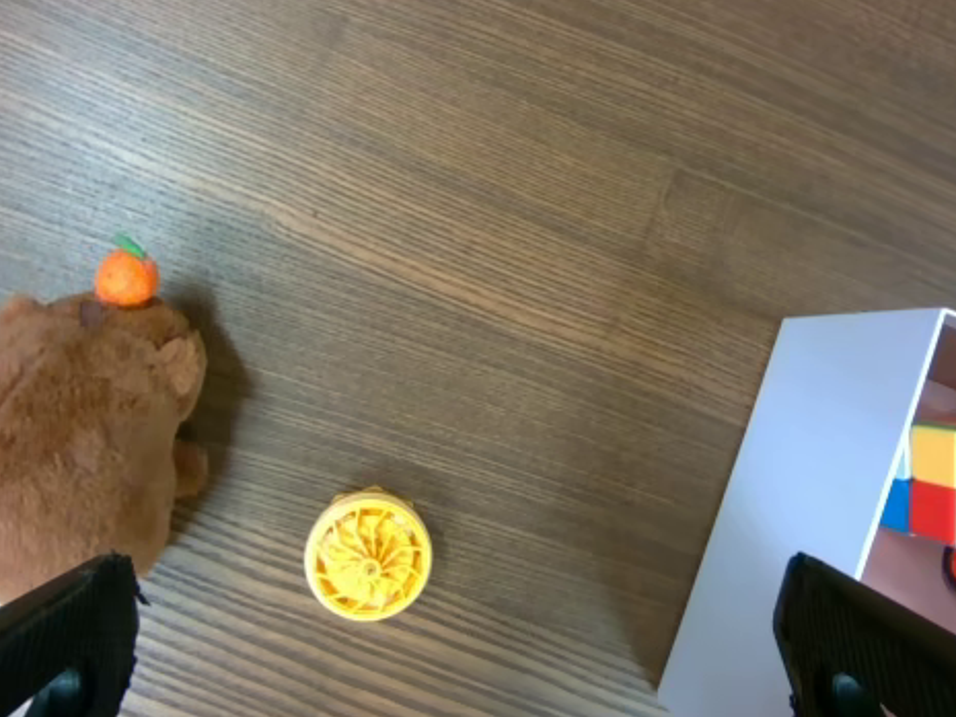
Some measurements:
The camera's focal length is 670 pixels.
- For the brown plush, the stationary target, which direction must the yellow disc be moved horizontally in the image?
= left
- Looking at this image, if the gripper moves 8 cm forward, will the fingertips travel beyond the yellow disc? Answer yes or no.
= no
